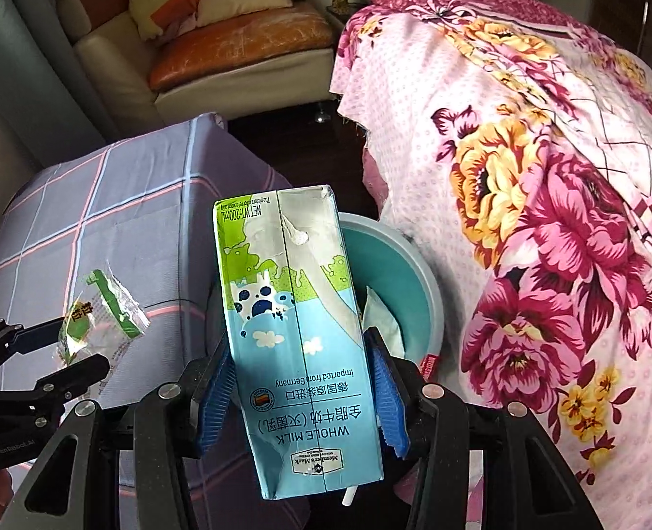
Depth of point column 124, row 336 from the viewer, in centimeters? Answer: 14.3
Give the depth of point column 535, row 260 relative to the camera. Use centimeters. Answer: 17.2
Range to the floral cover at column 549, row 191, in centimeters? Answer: 17.6
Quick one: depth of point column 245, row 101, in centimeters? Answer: 87.6
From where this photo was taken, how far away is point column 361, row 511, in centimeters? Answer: 35.8
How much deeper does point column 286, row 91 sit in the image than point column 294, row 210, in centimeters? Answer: 76.9
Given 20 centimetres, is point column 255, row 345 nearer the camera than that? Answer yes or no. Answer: Yes
